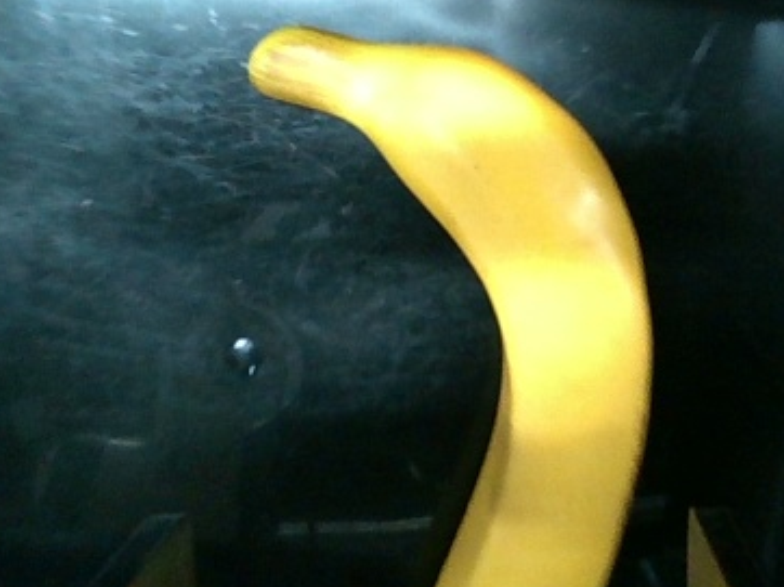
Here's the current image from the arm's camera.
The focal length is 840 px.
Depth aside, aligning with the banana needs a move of 1.5 centimeters to the right and 6.7 centimeters up.
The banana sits 17.7 centimeters from the camera.
